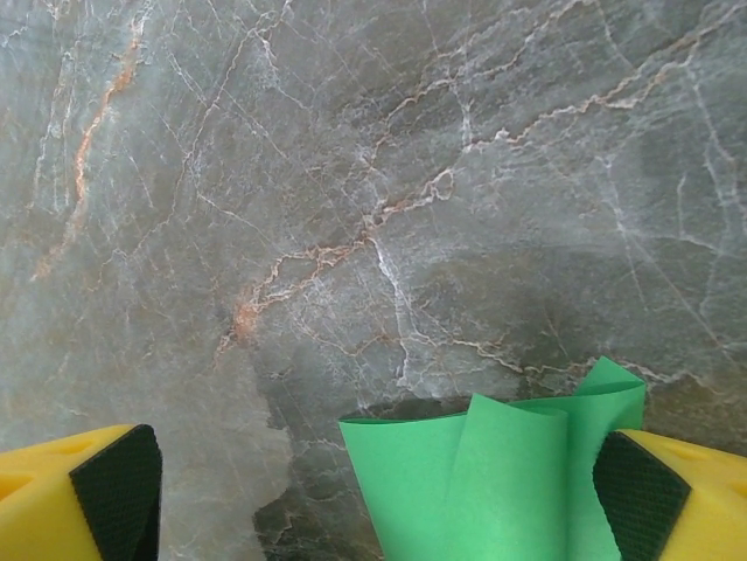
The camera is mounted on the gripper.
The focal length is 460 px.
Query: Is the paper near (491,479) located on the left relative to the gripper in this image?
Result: No
